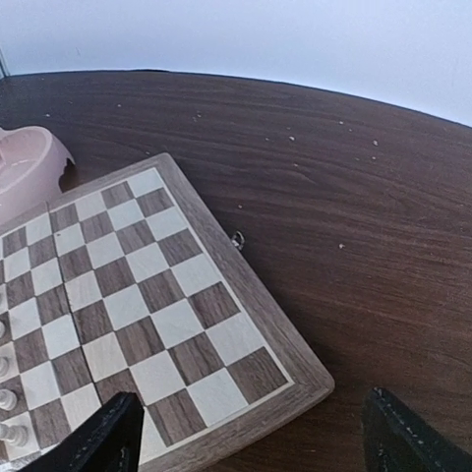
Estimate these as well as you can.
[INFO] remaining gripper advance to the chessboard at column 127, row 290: 0.14 m
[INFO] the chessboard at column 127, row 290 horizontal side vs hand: left
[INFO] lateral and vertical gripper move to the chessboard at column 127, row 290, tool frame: left 0.09 m, down 0.05 m
